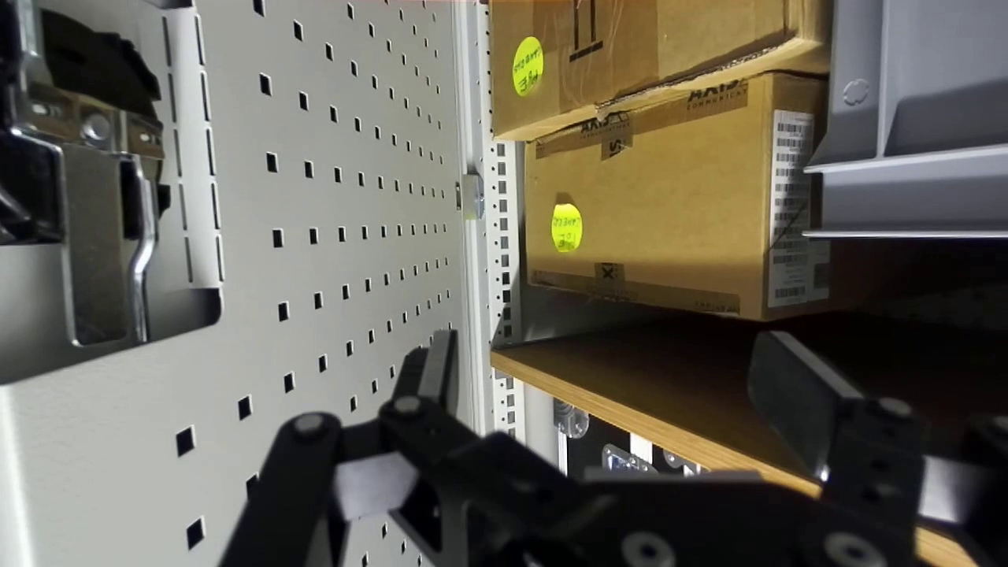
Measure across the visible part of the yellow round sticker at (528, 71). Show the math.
Actual span ≈ 6.1 cm
Edges: (528, 37), (528, 94)
Span in the image = 94 - 37 = 57 px
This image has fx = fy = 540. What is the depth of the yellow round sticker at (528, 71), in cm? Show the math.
Distance = focal length * actual span / span in the image = 540 * 6.1 / 57 = 57.8 cm
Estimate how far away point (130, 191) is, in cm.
18.3
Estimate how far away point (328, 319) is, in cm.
32.7
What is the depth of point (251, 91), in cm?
25.3
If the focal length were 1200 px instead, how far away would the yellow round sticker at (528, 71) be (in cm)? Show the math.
Distance = focal length * actual span / span in the image = 1200 * 6.1 / 57 = 128.4 cm
